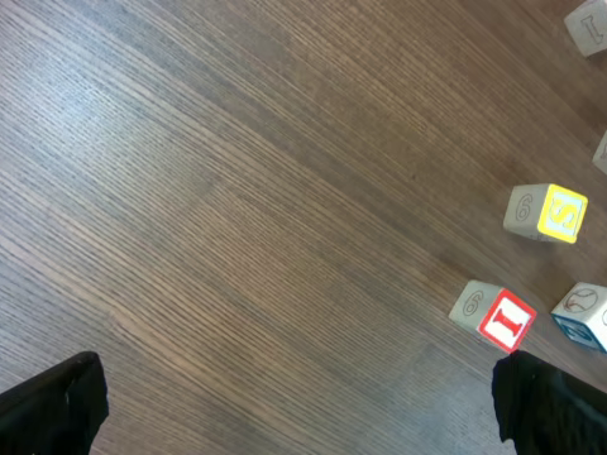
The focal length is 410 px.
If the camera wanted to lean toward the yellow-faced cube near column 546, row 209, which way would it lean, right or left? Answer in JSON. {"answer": "right"}
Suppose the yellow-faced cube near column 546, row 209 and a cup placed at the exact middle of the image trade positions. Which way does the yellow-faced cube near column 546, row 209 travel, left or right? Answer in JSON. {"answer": "left"}
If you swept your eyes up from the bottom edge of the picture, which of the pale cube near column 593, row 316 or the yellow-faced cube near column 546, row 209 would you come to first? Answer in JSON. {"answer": "the pale cube"}
